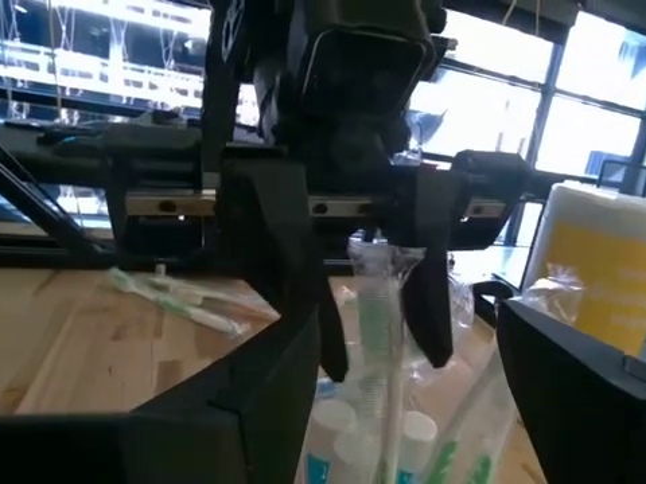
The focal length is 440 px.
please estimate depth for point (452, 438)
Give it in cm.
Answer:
Roughly 17.2 centimeters
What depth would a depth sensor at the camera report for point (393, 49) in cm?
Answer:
Roughly 16.2 centimeters
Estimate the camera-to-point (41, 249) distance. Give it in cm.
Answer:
Roughly 56.6 centimeters
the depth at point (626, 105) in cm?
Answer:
Roughly 407.8 centimeters
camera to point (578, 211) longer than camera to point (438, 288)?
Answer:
Yes
